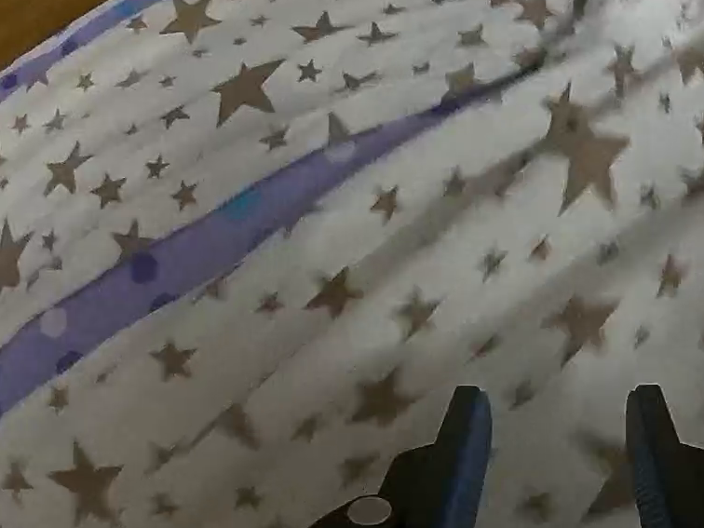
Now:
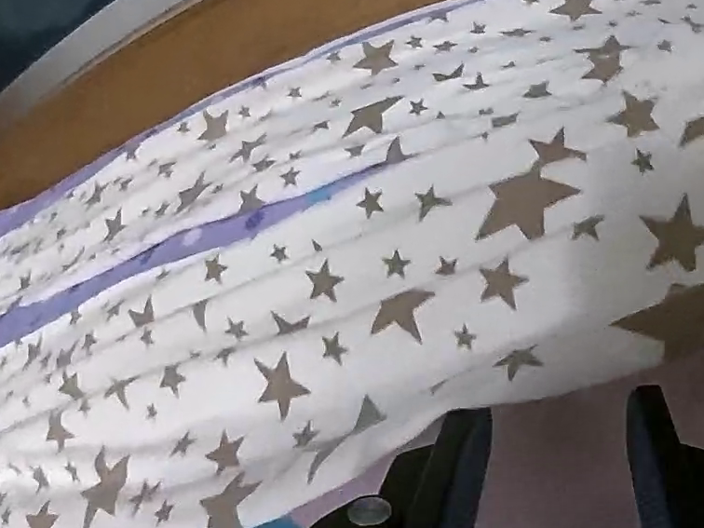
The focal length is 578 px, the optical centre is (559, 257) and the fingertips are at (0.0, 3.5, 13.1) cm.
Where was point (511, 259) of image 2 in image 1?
[618, 239]
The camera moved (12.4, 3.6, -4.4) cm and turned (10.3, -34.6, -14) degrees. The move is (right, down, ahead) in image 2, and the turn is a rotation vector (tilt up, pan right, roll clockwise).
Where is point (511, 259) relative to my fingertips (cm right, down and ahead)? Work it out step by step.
Match in image 1: (618, 239)
Lens distortion: small
Without the rotation = (618, 239) rotated by (-10.3, 34.6, 14) degrees = (1041, 430)
Disparity in x = 1041 - 511 = 530 px
Pixels from centre = 1041 - 559 = 482 px
Depth = (focal length * move right - pixels from centre * move ahead) / disparity = (578 * 12.4 - 482 * (-4.4)) / 530 = (7167.2 - (-2120.8)) / 530 = 9288 / 530 = 17.5 cm
Right of the camera = (x - centre x) * depth / focal length = (511 - 559) * 17.5 / 578 = -1.5 cm
Down from the camera = (y - centre y) * depth / focal length = (259 - 257) * 17.5 / 578 = 0.1 cm
From the fingertips = (right, down, depth) - fingertips = (-1.5, 0.1, 17.5) - (0.0, 3.5, 13.1) = (-1.5, -3.4, 4.4) cm
Between the fingers? no
